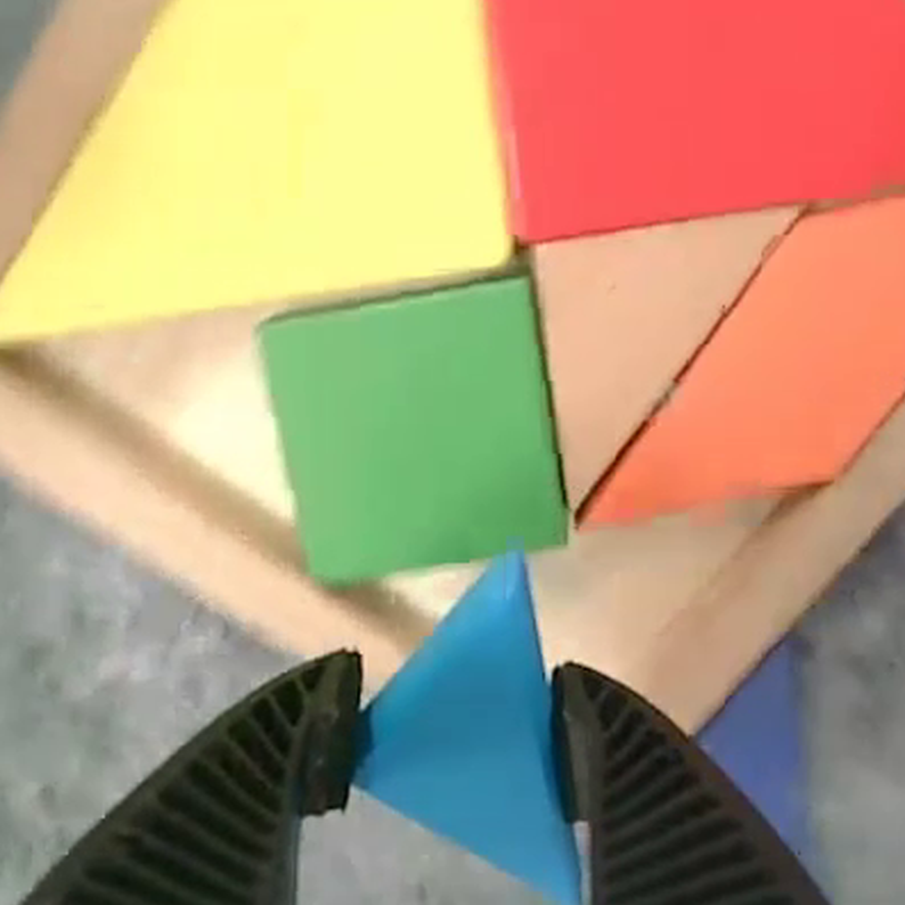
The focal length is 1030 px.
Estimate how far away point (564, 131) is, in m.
0.125
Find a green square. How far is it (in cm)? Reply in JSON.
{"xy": [411, 422], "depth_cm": 13.6}
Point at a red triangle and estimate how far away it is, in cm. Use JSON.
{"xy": [721, 94], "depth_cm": 12.4}
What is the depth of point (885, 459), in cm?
13.9
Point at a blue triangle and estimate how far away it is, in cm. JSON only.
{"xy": [470, 755], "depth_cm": 11.4}
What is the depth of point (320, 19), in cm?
12.2
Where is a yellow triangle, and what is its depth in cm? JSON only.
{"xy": [288, 162], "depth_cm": 12.6}
